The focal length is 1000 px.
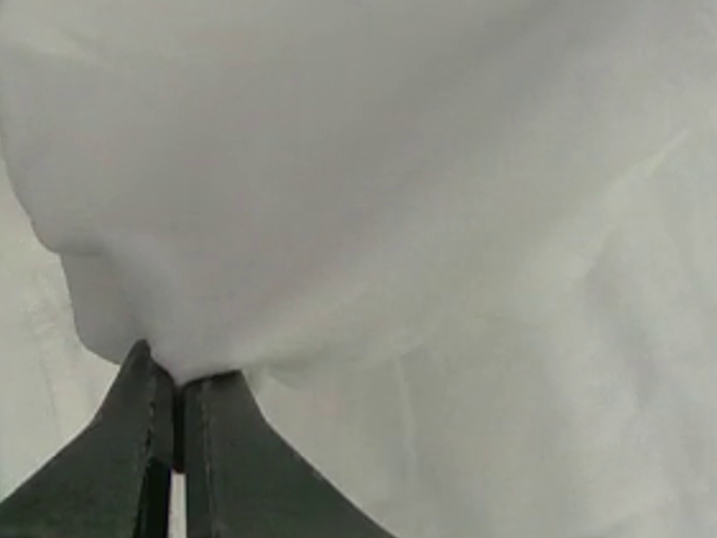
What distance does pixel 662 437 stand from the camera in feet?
1.00

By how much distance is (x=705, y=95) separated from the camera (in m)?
0.28

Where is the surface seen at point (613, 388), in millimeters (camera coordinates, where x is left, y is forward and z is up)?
(-71, 301, -34)

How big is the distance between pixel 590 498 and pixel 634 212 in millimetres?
83

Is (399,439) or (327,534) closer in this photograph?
(327,534)

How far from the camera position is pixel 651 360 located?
30.1cm

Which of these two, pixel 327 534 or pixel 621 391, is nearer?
pixel 327 534

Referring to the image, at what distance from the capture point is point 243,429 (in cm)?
10.6

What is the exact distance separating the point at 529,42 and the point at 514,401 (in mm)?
102

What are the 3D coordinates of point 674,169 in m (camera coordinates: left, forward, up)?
(-0.087, 0.295, 0.028)

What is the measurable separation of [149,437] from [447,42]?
0.602 feet

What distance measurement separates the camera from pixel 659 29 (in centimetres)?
27.5

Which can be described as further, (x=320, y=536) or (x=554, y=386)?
(x=554, y=386)

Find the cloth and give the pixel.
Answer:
[384, 80]

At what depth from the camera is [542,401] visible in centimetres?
29.9

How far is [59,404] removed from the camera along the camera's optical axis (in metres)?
0.28

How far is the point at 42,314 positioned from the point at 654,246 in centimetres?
17.5

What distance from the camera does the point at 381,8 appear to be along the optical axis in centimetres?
26.0
